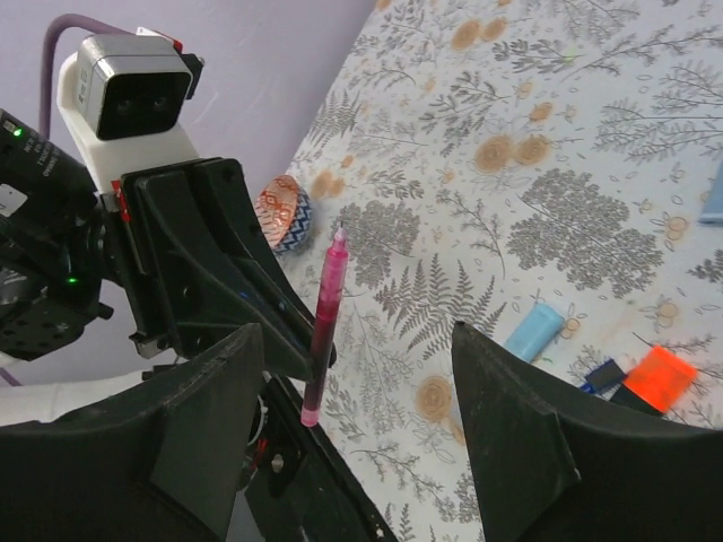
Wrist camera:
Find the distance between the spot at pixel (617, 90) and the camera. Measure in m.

0.356

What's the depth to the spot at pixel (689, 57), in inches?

12.7

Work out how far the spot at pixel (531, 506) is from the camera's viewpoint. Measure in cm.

7.8

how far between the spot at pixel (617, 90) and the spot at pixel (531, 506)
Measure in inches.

15.0

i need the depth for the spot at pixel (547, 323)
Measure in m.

0.322

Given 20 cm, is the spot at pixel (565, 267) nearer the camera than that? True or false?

False.

